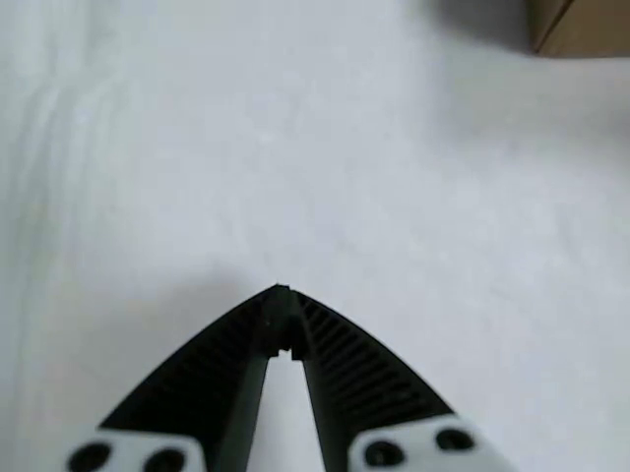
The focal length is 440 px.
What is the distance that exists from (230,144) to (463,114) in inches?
3.46

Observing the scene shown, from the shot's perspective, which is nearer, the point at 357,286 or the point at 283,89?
the point at 357,286

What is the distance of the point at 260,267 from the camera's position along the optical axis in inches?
6.15

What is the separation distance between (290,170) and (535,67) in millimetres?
100

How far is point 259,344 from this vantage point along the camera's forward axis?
107 millimetres

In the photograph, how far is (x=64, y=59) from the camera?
0.617 feet

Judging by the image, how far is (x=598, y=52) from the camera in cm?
16.5

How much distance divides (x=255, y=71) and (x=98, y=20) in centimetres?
7.6

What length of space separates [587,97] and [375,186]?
0.275ft

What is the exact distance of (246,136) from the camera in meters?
0.17

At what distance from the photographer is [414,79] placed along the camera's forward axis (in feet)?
0.56

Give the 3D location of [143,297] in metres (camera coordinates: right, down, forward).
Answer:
(-0.061, 0.022, 0.157)

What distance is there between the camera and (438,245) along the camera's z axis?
153mm

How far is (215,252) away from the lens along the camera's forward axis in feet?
0.52

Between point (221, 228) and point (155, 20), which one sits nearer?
point (221, 228)

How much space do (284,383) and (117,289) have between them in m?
0.07

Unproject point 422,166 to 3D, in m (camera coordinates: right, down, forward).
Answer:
(0.039, -0.025, 0.161)

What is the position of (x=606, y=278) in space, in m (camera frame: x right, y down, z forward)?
(0.095, 0.014, 0.145)

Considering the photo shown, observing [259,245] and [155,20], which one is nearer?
[259,245]

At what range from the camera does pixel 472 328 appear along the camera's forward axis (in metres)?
0.14

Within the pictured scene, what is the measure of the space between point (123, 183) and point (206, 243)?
4.2cm
